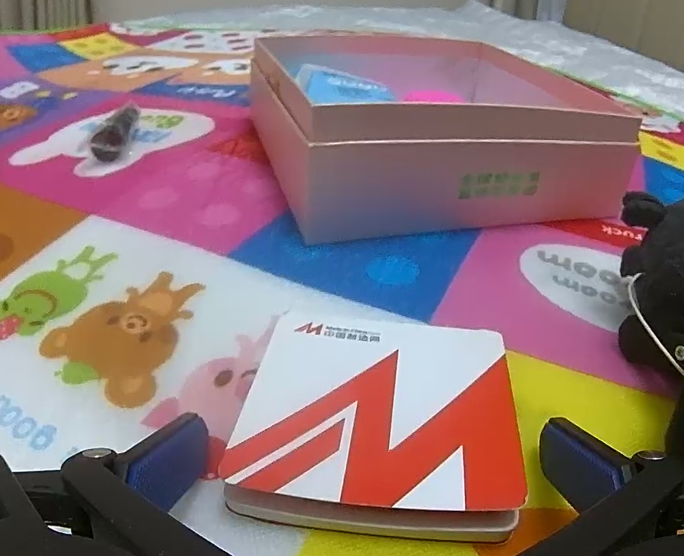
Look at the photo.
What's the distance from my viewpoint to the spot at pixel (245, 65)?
56.2 cm

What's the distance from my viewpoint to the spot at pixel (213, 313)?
19.5 cm

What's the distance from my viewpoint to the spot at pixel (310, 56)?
36.4 cm

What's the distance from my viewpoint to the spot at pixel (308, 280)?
21.5 cm

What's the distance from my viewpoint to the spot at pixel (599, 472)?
9.5 cm

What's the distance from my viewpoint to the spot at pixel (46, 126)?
39.8 cm

